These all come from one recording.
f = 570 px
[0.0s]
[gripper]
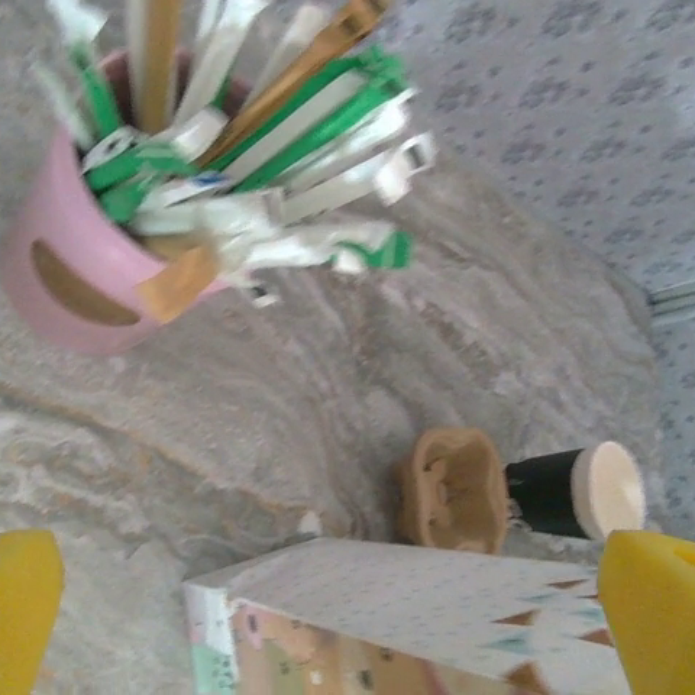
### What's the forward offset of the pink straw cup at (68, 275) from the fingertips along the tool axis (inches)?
6.8

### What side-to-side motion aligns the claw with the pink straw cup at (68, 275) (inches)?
left by 4.6

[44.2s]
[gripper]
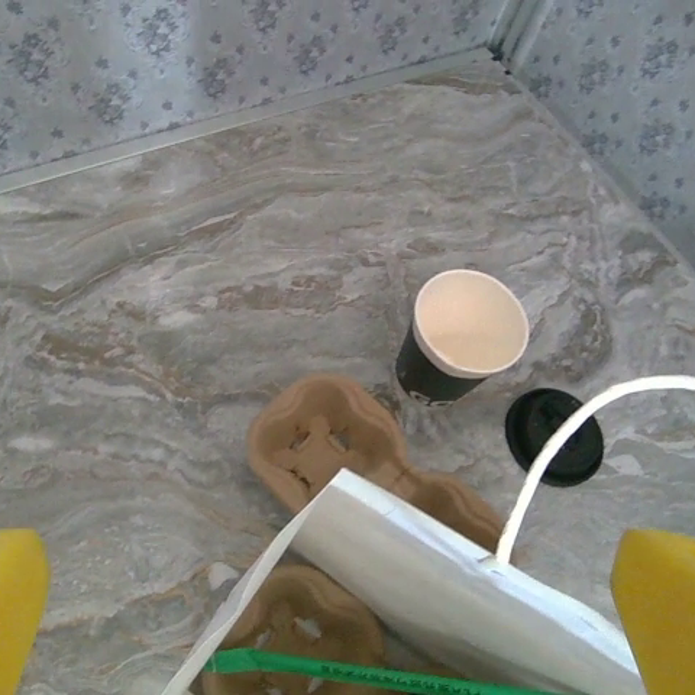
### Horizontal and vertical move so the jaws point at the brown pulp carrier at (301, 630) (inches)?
left by 0.7; down by 11.2

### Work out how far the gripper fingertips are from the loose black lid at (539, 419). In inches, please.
17.5

